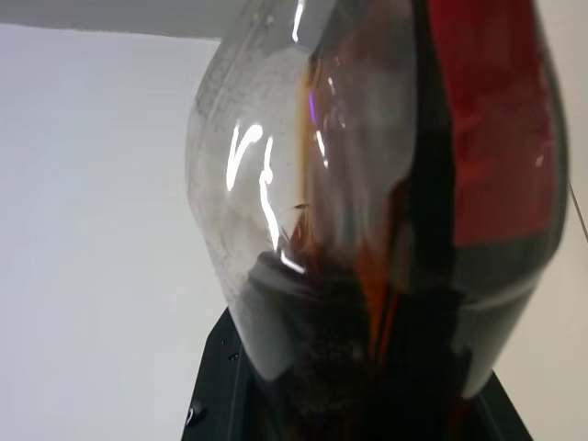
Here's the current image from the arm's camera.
<question>How much distance separates the camera from the point at 210,381?
a) 4.5 inches b) 2.6 inches c) 1.5 inches</question>
<answer>b) 2.6 inches</answer>
<question>What's the depth of the point at 511,404 in this frame?
a) 5.0 inches b) 2.7 inches c) 1.5 inches d) 0.8 inches</question>
<answer>b) 2.7 inches</answer>
<question>From this vantage point, how far off is the point at 483,422?
a) 2.5 inches b) 5.4 inches c) 11.5 inches d) 24.8 inches</question>
<answer>a) 2.5 inches</answer>
<question>Along the viewing direction, how far away is the point at 211,404?
a) 2.4 inches b) 5.3 inches</question>
<answer>a) 2.4 inches</answer>
